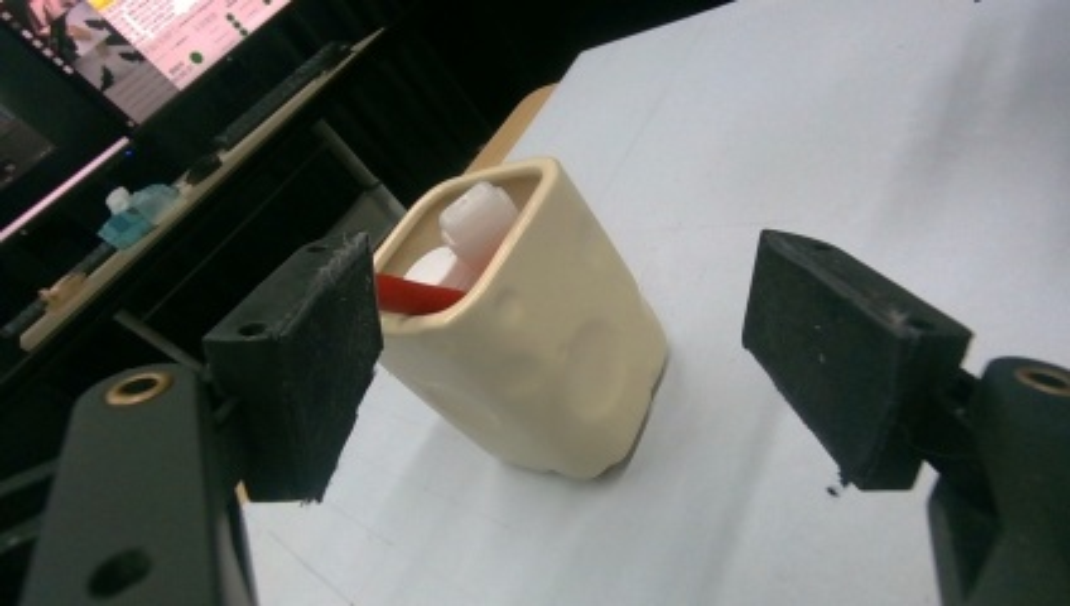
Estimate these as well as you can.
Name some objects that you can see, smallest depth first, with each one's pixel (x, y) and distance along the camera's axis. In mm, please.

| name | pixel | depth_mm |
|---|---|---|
| red stick | [397, 294] | 167 |
| white plastic object | [475, 223] | 173 |
| white plastic object | [553, 357] | 182 |
| white plastic object | [440, 266] | 196 |
| black keyboard | [34, 311] | 1053 |
| monitor | [54, 130] | 1250 |
| monitor | [140, 56] | 1300 |
| black keyboard | [329, 56] | 1361 |

